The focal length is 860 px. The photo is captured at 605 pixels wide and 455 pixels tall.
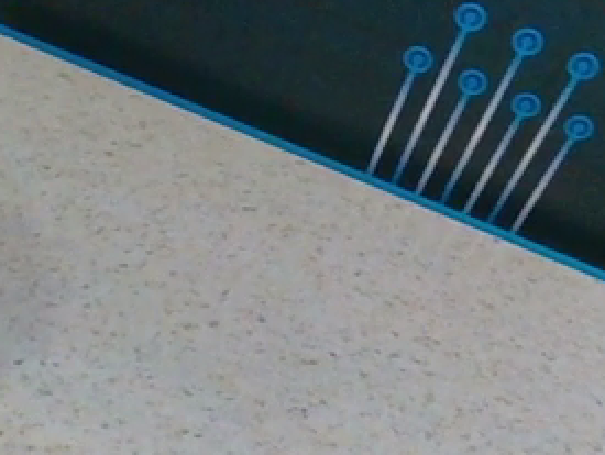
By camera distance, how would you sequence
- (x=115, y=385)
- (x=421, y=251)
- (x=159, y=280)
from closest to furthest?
(x=115, y=385)
(x=159, y=280)
(x=421, y=251)

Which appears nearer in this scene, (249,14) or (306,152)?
(249,14)

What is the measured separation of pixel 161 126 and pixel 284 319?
16.4cm

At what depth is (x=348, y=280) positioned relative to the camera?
523mm

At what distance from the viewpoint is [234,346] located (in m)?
0.469

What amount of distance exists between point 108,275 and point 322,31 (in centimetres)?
20.3

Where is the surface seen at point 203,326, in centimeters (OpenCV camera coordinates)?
(-5.4, 5.5, 47.3)

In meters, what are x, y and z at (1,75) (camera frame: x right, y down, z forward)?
(-0.188, -0.093, 0.564)

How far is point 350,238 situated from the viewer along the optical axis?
0.547 metres

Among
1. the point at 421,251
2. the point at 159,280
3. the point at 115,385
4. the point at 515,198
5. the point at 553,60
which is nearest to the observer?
the point at 115,385

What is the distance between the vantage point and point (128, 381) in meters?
0.438

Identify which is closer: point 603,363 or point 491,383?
point 491,383

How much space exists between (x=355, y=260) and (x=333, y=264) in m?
0.016

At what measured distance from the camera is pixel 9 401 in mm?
415

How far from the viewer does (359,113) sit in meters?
0.583

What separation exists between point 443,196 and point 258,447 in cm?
25.4

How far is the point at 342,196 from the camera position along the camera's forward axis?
0.571 metres

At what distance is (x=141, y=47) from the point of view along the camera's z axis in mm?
598

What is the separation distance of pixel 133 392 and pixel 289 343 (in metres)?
0.092

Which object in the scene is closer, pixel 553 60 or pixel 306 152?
pixel 553 60

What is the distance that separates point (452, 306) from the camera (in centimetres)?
53.0

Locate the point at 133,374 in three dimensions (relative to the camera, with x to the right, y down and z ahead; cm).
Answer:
(-8.7, 7.6, 44.2)
